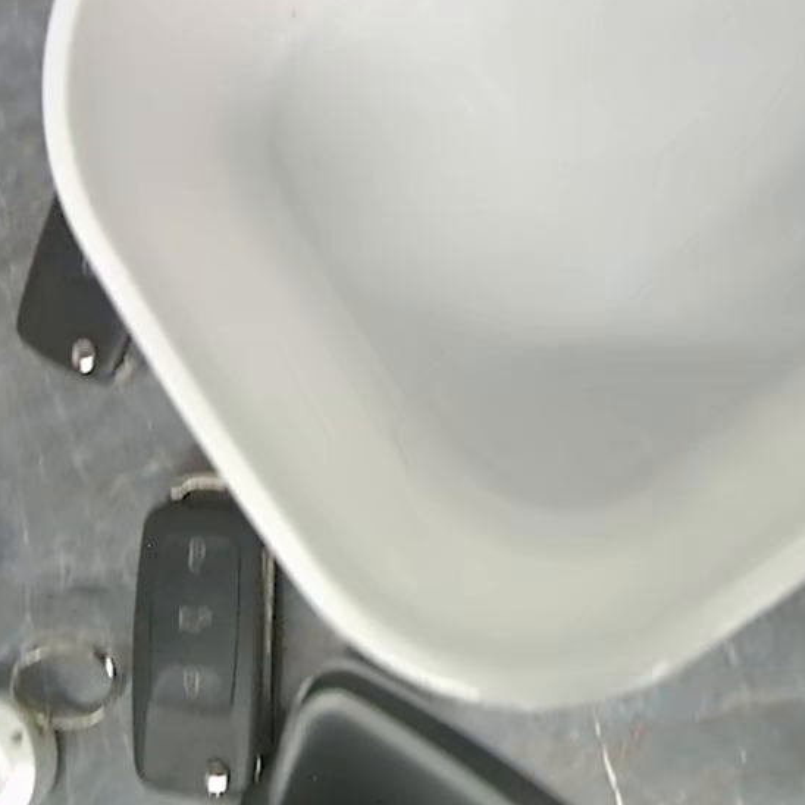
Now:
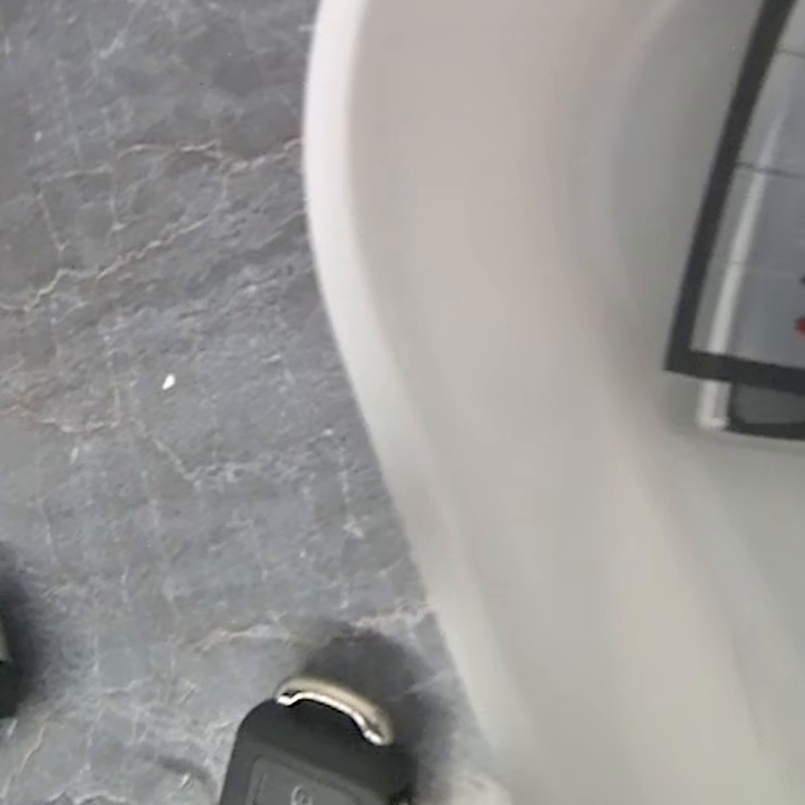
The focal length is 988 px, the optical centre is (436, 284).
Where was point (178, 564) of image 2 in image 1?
[82, 437]
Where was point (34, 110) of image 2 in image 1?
out of view
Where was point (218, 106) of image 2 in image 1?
hidden
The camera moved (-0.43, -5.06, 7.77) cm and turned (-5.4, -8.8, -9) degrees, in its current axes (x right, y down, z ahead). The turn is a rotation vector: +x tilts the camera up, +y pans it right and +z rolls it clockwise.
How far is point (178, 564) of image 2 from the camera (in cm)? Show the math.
In image 1: (82, 437)
Lens distortion: small, but non-square pixels can throw off triangulation
Estimated depth ~ 19.3 cm
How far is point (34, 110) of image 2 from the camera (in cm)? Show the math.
In image 1: out of view, so can't triangulate
Estimated depth ~ 20.8 cm
